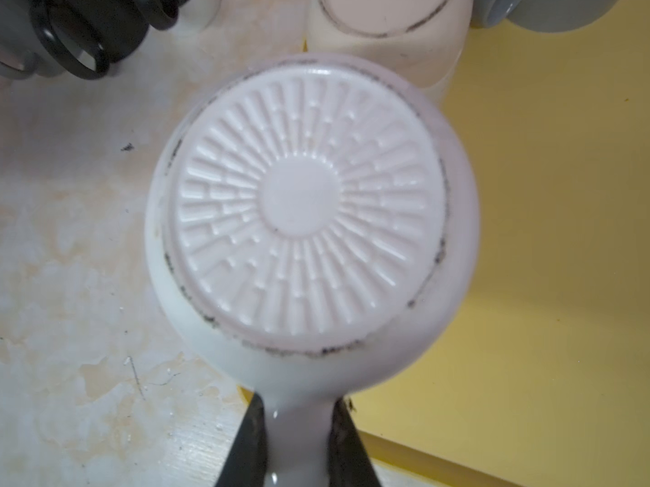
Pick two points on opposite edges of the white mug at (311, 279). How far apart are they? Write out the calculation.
Real size ≈ 7.8 cm
Edges: (186, 341), (477, 198)
Size in the image = √((477 - 186)² + (341 - 198)²) = 324 px
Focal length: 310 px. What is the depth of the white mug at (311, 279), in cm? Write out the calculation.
Distance = focal length × real size / size in the image = 310 × 7.8 / 324 = 7.5 cm
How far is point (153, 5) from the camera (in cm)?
22.0
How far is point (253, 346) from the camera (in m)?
0.07
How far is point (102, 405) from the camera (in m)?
0.25
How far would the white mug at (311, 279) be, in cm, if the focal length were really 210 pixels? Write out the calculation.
Distance = focal length × real size / size in the image = 210 × 7.8 / 324 = 5.1 cm
